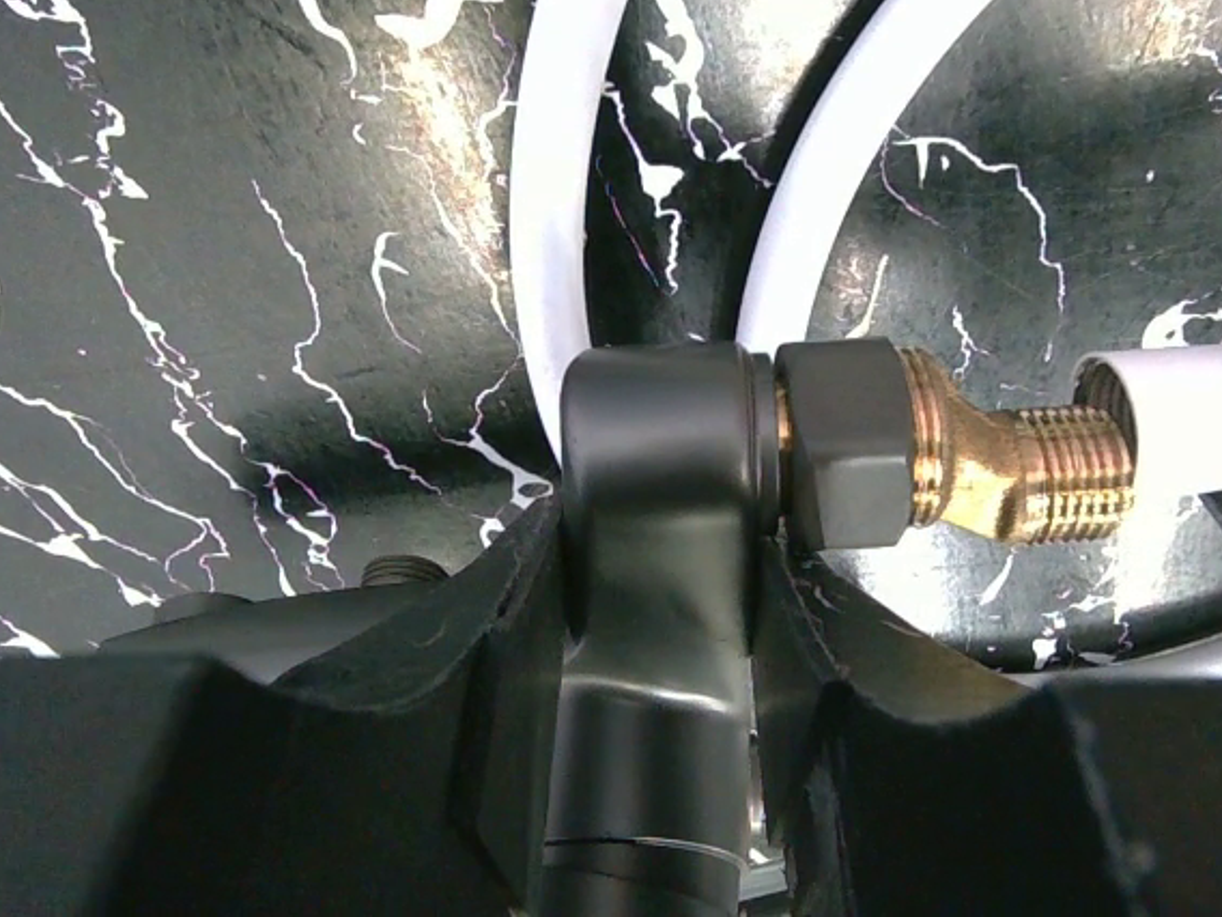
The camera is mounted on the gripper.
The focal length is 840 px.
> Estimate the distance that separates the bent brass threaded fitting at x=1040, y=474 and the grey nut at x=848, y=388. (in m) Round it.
roughly 0.03 m
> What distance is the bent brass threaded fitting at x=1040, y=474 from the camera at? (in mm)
roughly 114 mm
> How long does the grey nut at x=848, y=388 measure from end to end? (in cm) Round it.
roughly 3 cm
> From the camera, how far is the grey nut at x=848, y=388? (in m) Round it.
roughly 0.11 m
